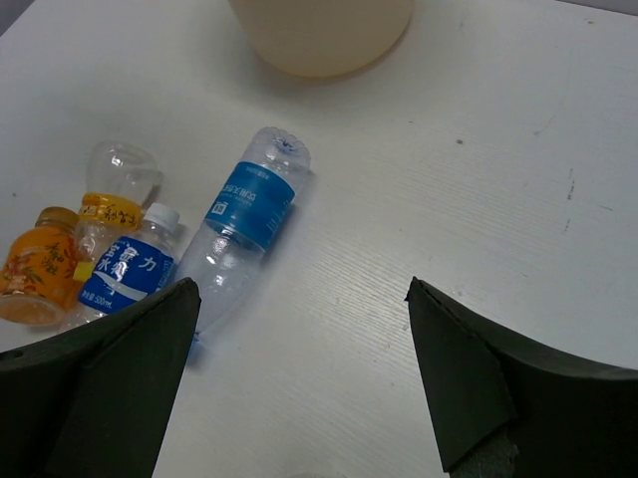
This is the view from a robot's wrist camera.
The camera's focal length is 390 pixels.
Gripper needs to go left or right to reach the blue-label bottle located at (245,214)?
left
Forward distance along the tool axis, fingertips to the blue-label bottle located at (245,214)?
15.5 centimetres
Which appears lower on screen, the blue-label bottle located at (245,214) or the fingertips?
the fingertips
